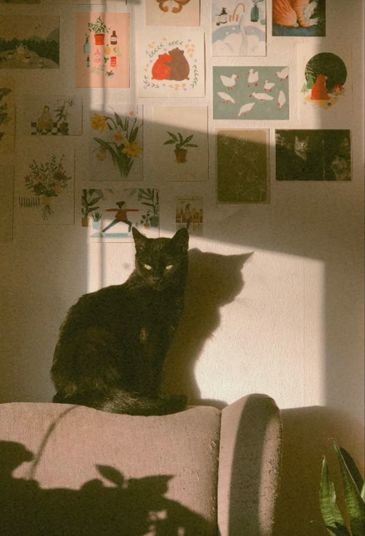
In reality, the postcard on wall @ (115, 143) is 0.4 ft wide.
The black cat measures 0.9 ft across.
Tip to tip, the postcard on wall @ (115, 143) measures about 0.5 ft.
